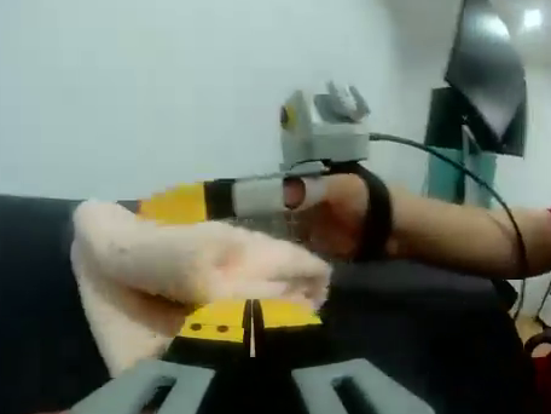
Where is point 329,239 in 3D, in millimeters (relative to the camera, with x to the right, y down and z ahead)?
(47, 28, 219)

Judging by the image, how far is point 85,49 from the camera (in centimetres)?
30.2

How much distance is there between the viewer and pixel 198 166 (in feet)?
2.040

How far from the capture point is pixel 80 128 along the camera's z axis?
1.168 ft

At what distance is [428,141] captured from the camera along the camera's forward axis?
112.7 cm

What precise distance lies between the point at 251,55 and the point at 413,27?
176.8 centimetres

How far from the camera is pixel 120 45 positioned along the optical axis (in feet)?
1.165

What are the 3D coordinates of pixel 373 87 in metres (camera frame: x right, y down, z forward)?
(0.688, -0.792, 1.516)

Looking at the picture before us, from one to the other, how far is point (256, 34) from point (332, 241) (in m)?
0.674

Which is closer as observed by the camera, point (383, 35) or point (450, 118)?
point (450, 118)

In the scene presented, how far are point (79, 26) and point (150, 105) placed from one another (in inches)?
9.49

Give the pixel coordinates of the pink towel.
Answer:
(192,274)

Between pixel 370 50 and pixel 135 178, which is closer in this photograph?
pixel 135 178

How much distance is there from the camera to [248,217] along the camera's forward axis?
17.7 centimetres

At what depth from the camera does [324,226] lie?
215 mm

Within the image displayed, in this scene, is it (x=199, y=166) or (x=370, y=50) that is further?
(x=370, y=50)

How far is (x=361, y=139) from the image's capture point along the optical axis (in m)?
0.199

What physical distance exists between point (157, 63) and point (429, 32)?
6.936 feet
